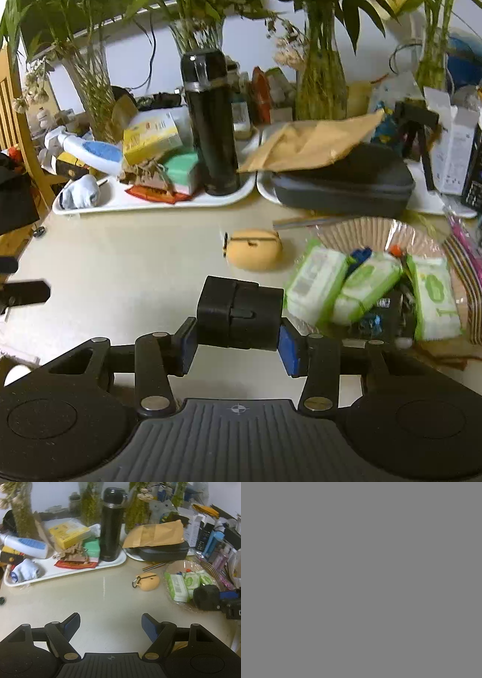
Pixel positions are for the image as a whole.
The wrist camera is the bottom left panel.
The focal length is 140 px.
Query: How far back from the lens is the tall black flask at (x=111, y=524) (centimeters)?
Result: 36.9 cm
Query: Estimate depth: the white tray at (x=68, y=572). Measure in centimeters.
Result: 37.7 cm
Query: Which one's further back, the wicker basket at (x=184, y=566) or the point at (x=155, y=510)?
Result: the point at (x=155, y=510)
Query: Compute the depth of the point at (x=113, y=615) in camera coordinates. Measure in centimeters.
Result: 32.4 cm
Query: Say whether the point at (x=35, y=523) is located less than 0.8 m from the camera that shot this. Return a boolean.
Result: true
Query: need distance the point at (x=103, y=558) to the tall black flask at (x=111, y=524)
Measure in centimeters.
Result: 12.3 cm
